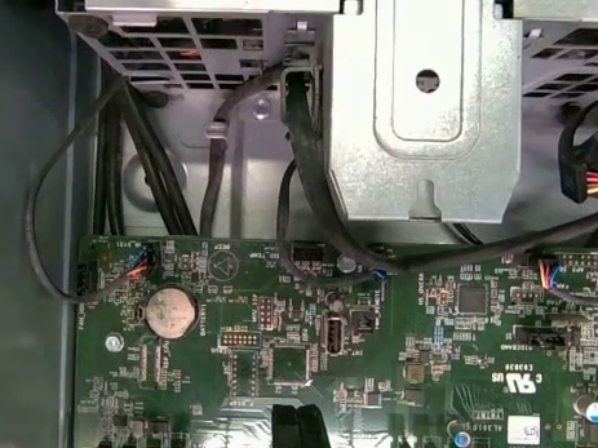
Measured in 3D, the distance from the spot at pixel (x=410, y=284) to the spot at pixel (x=225, y=133) is 10 centimeters.
The spot at pixel (x=327, y=265) and the spot at pixel (x=483, y=375) are 8 centimeters apart.
In the real scene, the spot at pixel (x=291, y=44) and the spot at pixel (x=345, y=211) are separated by 6 centimeters, point to point.
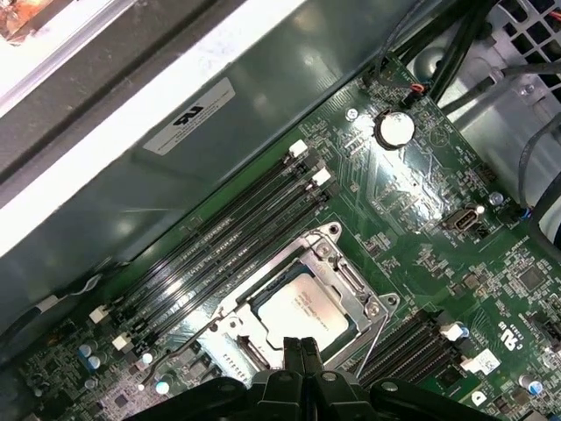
Measured in 3D, the distance from the spot at pixel (x=426, y=174) to the spot at pixel (x=507, y=57) is 10 centimeters.
The spot at pixel (x=47, y=53) and the spot at pixel (x=76, y=314) are 17 centimeters apart.
In the real scene, the spot at pixel (x=193, y=299) and the spot at pixel (x=332, y=302) are separated by 8 centimeters, point to point.
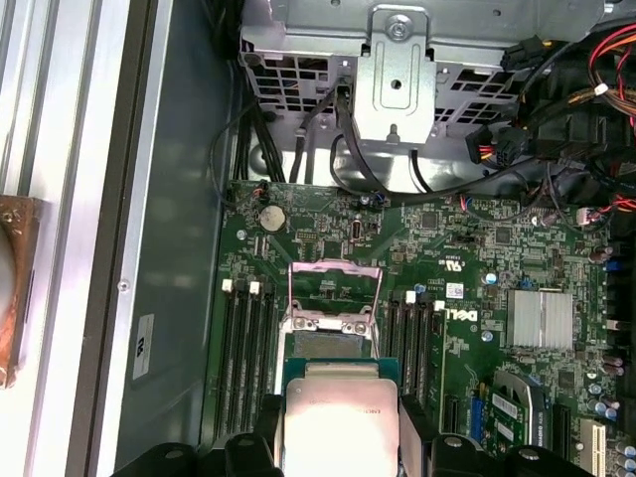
Measured in 3D, the distance from the spot at pixel (x=93, y=366) to the spot at pixel (x=10, y=132) is 31 centimeters.
The spot at pixel (x=260, y=381) and the spot at pixel (x=195, y=189) are 15 centimeters apart.
In the real scene, the spot at pixel (x=158, y=216) and the spot at pixel (x=220, y=48) are separated by 14 centimeters, point to point.
